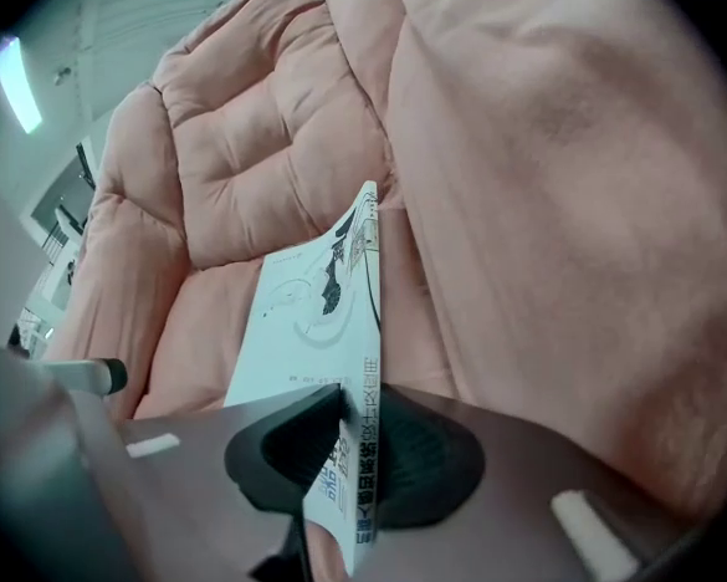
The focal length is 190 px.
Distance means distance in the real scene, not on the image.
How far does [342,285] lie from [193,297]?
0.779 feet

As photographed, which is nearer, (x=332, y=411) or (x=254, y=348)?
(x=332, y=411)

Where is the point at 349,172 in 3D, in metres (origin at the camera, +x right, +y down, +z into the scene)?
(-0.014, -0.126, 0.180)

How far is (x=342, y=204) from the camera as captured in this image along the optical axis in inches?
7.83

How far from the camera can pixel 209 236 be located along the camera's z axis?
23.0cm

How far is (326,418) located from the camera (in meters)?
0.087

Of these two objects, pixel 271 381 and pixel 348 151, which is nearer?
pixel 271 381

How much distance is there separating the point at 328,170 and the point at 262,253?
14.3 centimetres

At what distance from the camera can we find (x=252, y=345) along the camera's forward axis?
171 millimetres

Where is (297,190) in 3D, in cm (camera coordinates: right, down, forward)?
(-7.9, -12.2, 20.6)

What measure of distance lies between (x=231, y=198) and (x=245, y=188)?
0.088 ft

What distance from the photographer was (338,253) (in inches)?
6.14

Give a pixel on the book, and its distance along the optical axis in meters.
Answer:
(321,306), 0.149 meters

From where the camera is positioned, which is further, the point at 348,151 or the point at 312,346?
the point at 348,151

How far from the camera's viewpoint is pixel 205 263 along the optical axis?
0.790ft

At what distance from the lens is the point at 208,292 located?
21.3 centimetres

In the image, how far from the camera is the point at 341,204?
19.9 centimetres

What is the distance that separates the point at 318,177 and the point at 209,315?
0.215m
